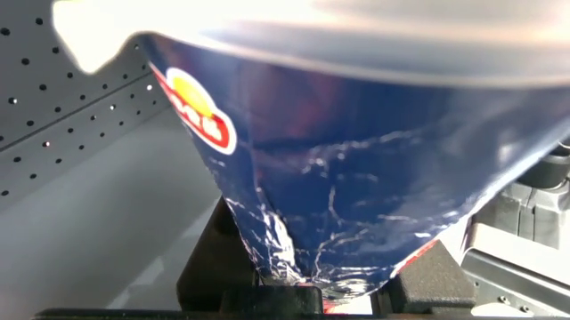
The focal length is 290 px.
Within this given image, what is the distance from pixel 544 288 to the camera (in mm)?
408

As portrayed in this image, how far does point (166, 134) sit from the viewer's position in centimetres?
35.9

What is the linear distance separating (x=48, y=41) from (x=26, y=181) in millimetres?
133

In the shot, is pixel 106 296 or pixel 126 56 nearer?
pixel 106 296

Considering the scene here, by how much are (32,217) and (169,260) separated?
136mm

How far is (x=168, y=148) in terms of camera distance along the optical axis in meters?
0.34

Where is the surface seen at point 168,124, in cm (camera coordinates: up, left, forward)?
(5.0, 14.7, 37.0)

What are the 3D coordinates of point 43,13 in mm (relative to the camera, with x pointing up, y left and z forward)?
(124, 199, 239)

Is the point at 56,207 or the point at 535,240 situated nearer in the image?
the point at 56,207

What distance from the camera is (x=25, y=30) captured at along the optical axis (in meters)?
0.23

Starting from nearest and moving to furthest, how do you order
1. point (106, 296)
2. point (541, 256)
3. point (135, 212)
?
1. point (106, 296)
2. point (135, 212)
3. point (541, 256)

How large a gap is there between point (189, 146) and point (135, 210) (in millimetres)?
99

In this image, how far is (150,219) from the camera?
281 mm

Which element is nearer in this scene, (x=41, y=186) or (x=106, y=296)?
(x=106, y=296)

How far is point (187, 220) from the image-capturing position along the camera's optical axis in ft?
0.93

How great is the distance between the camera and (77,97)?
29.1 cm

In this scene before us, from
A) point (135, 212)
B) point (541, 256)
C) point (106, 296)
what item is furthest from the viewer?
point (541, 256)

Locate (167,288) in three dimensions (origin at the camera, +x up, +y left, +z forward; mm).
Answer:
(-103, 97, 241)

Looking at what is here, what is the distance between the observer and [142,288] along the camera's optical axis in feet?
0.78

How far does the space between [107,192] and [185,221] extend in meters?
0.09

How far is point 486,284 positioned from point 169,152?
0.48m

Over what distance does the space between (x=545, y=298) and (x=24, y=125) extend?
658 mm

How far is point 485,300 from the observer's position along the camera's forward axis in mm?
421
